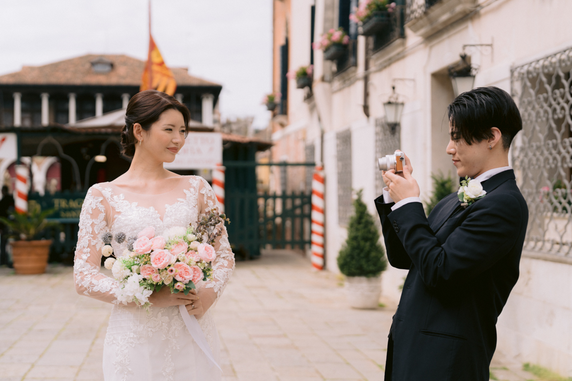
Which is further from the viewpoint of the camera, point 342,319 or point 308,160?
point 308,160

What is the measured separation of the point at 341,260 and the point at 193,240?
222 inches

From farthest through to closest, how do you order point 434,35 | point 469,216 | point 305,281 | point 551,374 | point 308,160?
point 308,160
point 305,281
point 434,35
point 551,374
point 469,216

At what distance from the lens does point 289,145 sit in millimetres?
17297

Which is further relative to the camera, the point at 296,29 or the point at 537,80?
the point at 296,29

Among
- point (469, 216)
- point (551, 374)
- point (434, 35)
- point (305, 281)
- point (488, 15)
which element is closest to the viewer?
point (469, 216)

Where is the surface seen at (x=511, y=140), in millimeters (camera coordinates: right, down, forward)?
(803, -180, 2014)

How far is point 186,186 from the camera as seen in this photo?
273 cm

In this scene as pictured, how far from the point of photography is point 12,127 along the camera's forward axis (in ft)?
40.0

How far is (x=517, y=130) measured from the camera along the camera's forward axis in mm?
2002

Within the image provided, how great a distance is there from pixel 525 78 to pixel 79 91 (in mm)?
35034

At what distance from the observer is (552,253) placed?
15.6 feet

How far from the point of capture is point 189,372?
2.57 metres

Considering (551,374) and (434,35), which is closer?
(551,374)

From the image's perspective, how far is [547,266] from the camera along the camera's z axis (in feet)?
15.9

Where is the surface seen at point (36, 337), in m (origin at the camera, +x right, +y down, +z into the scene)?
(-2.76, 1.63, 6.25)

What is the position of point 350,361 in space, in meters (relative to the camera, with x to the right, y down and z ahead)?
(0.61, 1.62, 5.32)

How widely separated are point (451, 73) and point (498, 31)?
619mm

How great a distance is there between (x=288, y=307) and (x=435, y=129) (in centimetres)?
318

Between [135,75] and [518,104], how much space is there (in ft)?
114

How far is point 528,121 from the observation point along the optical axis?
5.21 m

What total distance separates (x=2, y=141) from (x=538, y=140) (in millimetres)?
10832

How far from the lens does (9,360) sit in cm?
532
